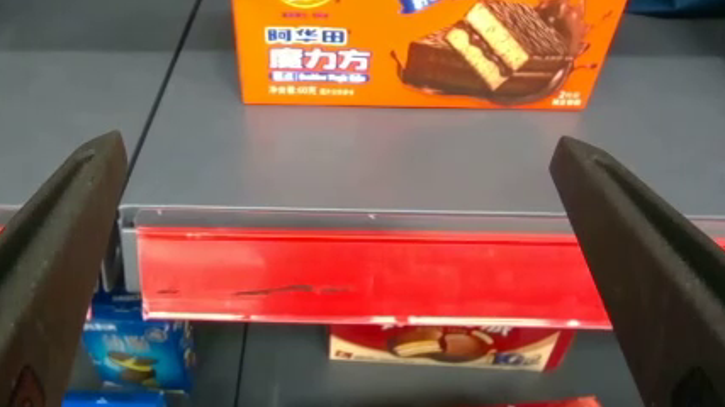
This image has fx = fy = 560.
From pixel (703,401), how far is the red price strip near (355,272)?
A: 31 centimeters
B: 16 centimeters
B: 16 centimeters
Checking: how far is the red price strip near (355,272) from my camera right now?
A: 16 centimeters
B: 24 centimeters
B: 24 centimeters
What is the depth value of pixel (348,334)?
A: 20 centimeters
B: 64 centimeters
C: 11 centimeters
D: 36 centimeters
B: 64 centimeters
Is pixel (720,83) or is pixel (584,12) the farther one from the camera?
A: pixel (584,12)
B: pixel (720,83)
B: pixel (720,83)
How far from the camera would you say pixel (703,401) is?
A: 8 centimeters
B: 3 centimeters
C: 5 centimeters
A: 8 centimeters
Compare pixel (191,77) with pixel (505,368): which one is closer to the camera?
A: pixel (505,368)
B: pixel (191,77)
B: pixel (191,77)
